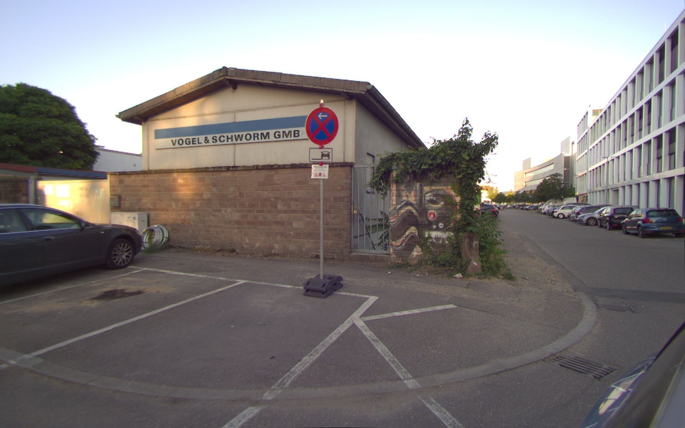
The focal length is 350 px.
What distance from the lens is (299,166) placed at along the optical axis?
28.5 feet

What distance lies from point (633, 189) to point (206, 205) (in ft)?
141

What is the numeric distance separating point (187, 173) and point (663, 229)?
21.1 metres

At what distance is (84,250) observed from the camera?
6.74 metres

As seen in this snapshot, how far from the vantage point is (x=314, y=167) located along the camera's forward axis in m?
8.53

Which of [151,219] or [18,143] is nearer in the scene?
[151,219]

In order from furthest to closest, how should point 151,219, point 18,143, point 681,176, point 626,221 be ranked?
point 681,176 > point 626,221 > point 18,143 > point 151,219

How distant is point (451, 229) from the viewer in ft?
24.3

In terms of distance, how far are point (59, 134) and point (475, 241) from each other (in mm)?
20124

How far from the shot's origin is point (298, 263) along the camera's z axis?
26.2 ft

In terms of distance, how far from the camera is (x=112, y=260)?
24.3ft

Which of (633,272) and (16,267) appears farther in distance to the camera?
(633,272)

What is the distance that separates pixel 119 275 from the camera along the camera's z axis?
6974 millimetres

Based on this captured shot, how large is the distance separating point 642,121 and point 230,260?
1632 inches

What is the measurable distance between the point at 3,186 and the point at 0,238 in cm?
1081

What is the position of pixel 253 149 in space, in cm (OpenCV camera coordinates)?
(-231, -157, 964)

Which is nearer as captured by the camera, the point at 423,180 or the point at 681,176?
the point at 423,180

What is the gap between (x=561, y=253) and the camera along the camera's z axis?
38.0ft

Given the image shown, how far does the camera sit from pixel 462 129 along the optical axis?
7.08 m

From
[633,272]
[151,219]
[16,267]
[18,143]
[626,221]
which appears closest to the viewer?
[16,267]

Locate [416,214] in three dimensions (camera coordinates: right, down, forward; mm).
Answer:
(1703, 93, 7666)

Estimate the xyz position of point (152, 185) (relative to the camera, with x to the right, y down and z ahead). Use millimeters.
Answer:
(-5511, -699, 10523)

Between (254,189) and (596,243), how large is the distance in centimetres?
1323
